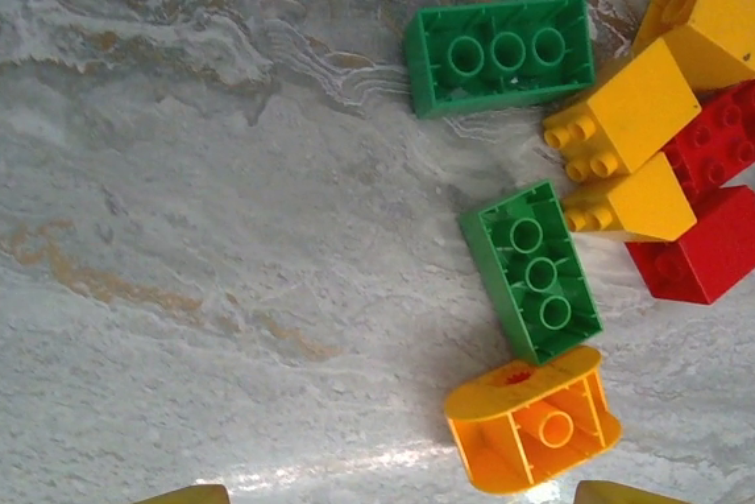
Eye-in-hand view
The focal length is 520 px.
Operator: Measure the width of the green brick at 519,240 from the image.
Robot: 0.036 m
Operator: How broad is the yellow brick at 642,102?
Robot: 0.033 m
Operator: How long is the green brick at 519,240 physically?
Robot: 0.063 m
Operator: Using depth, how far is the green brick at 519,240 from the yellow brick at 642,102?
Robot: 0.065 m
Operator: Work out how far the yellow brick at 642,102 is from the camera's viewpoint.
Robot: 0.184 m
